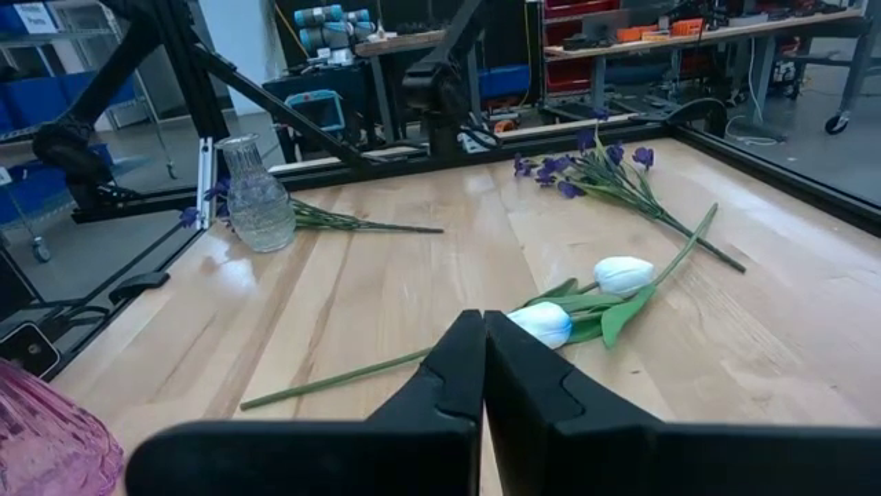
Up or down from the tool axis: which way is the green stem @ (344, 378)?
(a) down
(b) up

a

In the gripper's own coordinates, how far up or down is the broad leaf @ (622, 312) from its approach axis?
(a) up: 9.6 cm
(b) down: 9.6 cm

b

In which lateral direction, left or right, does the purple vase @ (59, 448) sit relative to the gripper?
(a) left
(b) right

a

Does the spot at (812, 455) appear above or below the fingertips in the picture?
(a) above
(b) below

b

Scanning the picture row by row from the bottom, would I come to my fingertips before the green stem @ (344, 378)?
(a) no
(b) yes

a

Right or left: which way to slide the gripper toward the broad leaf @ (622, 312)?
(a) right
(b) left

a

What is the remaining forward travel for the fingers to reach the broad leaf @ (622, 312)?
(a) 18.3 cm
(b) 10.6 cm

a

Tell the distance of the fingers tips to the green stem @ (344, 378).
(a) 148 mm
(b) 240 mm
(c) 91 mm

b

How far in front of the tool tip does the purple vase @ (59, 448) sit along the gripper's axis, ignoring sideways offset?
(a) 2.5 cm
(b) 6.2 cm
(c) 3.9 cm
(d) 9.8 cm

d

